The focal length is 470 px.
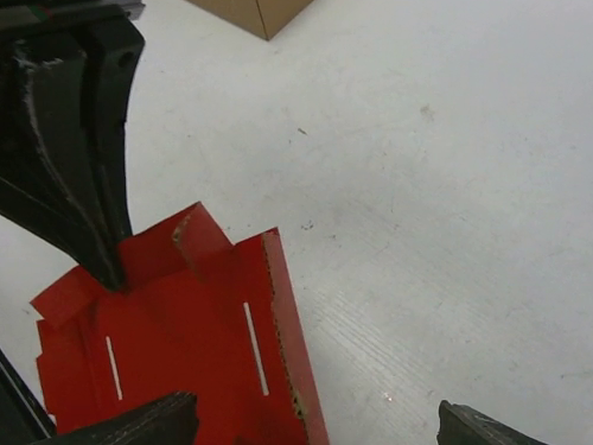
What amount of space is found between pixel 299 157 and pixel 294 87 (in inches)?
3.72

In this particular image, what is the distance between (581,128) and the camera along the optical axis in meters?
0.428

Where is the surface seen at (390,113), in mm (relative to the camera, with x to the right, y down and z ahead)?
(97, -111, 474)

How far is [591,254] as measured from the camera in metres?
0.372

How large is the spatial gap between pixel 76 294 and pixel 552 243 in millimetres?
358

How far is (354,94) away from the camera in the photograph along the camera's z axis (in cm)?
49.4

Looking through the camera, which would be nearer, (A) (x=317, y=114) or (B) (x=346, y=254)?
(B) (x=346, y=254)

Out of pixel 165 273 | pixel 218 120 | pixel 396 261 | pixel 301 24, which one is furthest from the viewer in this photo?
pixel 301 24

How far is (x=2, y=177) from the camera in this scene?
0.205 m

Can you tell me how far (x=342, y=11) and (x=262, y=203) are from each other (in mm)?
271

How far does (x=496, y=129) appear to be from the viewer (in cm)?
44.4

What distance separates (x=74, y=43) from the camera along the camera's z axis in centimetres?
16.1

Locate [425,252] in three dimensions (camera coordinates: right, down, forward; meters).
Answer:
(0.111, 0.026, 0.399)

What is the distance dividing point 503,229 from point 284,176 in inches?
8.21

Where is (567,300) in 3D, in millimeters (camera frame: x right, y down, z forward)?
(215, 62, 359)

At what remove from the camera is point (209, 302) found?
19.8cm

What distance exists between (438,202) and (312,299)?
0.144 metres

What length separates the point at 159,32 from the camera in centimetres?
59.6

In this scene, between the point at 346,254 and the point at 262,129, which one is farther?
the point at 262,129

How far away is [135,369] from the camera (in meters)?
0.234

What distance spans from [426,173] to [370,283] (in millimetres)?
120

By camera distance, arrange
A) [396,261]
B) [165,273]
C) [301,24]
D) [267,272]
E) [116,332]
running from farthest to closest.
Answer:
1. [301,24]
2. [396,261]
3. [116,332]
4. [165,273]
5. [267,272]

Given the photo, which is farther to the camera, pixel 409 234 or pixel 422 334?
pixel 409 234
